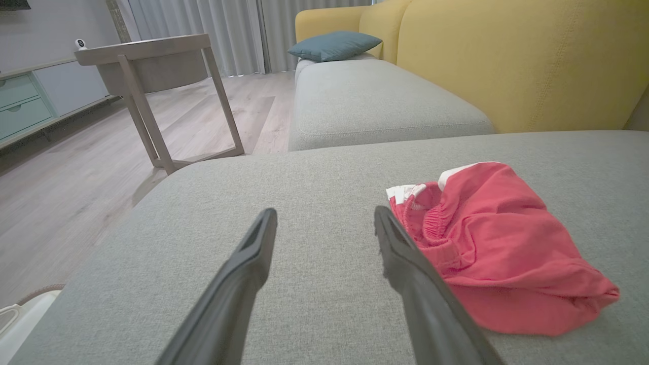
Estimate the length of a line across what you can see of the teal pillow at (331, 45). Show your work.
Physical size ≈ 64.6 cm
Endpoints: (288, 50), (381, 41)
Size in pixels = √((381 - 288)² + (50 - 41)²) = 93 px
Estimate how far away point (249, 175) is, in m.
0.41
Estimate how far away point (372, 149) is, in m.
0.46
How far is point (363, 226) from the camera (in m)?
0.28
